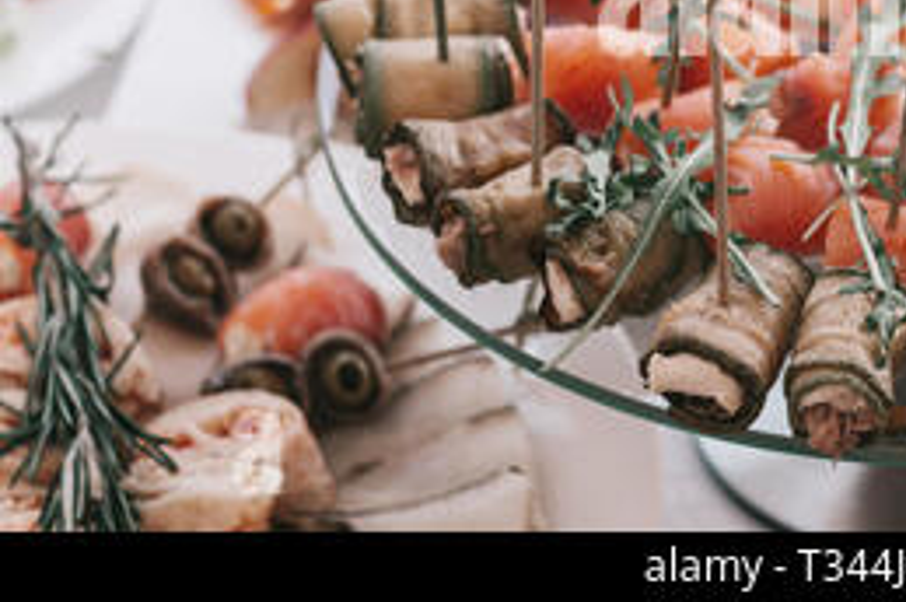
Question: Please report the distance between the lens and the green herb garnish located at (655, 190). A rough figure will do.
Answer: 590 mm

